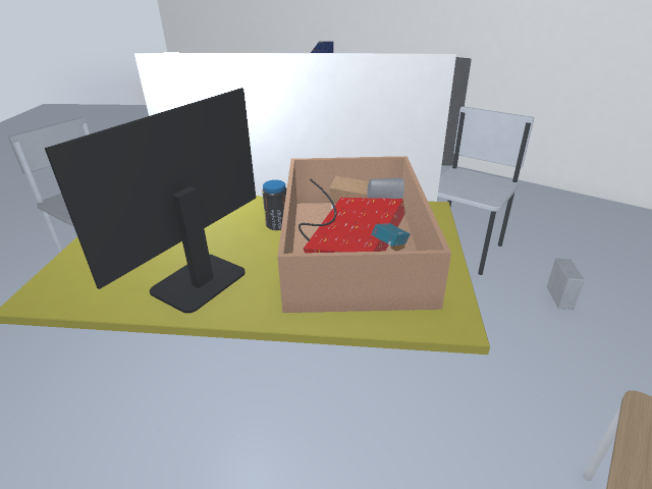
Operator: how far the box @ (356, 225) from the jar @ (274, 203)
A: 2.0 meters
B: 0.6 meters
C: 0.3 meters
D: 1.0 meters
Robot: C
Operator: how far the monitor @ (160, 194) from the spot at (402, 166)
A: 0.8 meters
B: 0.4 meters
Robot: A
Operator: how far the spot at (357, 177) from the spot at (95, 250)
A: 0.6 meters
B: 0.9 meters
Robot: B
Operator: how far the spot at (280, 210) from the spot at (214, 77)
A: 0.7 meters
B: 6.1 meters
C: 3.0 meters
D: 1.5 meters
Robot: A
